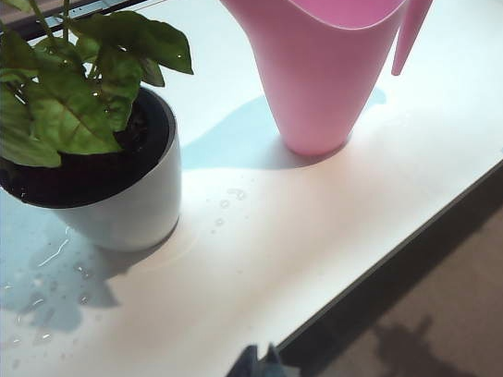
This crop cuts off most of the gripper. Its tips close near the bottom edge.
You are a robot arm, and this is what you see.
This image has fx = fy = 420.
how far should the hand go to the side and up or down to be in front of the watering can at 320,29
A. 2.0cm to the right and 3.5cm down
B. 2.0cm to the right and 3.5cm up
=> B. 2.0cm to the right and 3.5cm up
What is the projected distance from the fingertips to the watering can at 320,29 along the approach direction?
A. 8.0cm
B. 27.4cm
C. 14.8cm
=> B. 27.4cm
